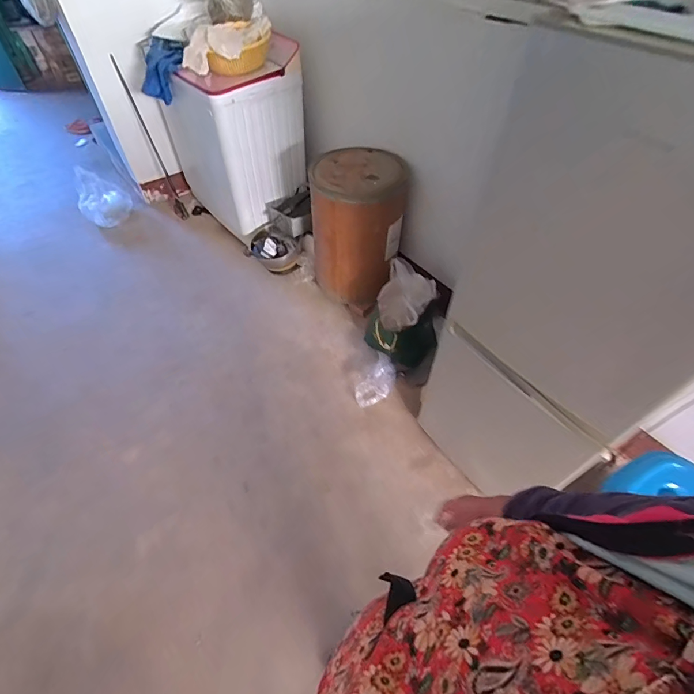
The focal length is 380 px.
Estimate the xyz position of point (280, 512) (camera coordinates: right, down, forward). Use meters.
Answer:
(-0.247, 0.613, 1.407)

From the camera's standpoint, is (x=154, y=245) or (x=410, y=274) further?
(x=154, y=245)

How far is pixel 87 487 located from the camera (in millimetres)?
1543

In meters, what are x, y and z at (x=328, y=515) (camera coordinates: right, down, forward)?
(-0.069, 0.617, 1.393)

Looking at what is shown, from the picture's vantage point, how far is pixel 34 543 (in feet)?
4.575

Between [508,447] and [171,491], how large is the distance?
130.4 centimetres

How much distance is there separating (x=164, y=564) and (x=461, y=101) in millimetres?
1724

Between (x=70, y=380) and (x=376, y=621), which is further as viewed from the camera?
(x=70, y=380)

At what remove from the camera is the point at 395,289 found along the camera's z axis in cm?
164.8

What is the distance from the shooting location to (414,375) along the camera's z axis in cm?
179.9

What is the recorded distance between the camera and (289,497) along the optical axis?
1.448 metres

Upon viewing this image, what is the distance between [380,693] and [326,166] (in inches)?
70.73

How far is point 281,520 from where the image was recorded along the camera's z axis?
1.384 metres

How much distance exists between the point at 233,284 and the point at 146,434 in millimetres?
869

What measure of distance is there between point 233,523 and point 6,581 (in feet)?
2.576

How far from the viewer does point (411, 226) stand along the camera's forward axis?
73.41 inches

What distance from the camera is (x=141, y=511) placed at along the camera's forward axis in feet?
4.919

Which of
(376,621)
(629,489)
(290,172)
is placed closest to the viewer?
(376,621)

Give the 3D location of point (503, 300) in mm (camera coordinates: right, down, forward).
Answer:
(613, -182, 1485)

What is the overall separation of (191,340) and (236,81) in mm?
1269

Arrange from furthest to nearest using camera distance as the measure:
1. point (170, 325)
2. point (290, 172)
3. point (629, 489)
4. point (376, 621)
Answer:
point (290, 172) > point (170, 325) > point (629, 489) > point (376, 621)

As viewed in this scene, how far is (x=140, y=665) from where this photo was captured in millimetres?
1134
